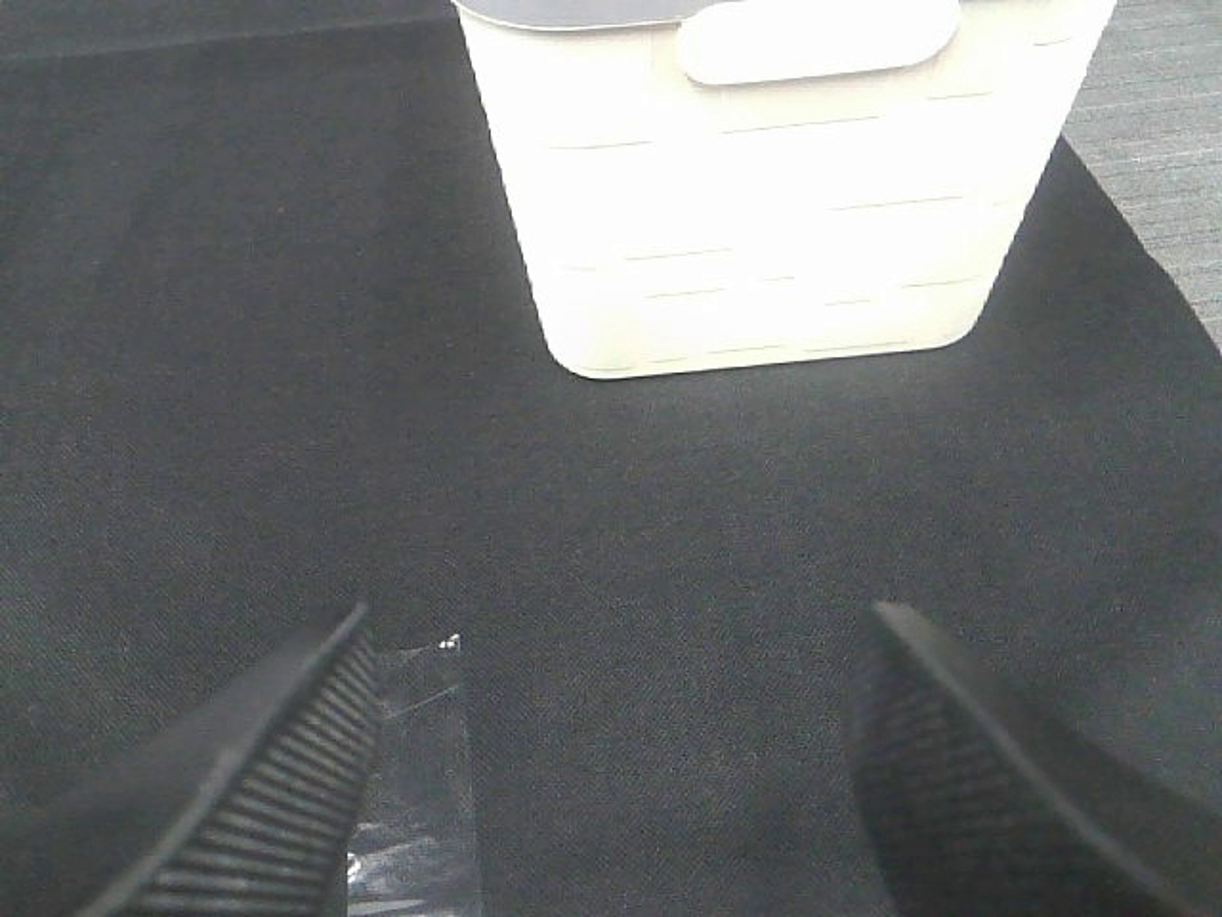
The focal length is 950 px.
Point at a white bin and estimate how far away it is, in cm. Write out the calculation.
Pixel: (764, 182)
Edges: (505, 190), (1033, 190)
Span in pixels = 1033 − 505 = 528 px
Real span ≈ 21.0 cm
Distance = focal length × real span / span in pixels = 950 × 21.0 / 528 = 37.8 cm
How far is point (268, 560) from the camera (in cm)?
41.0
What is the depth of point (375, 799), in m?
0.346
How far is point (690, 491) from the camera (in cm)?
42.2
